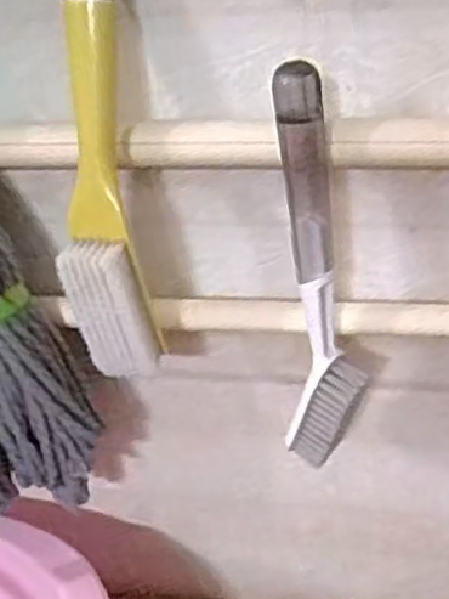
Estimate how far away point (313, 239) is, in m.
0.428
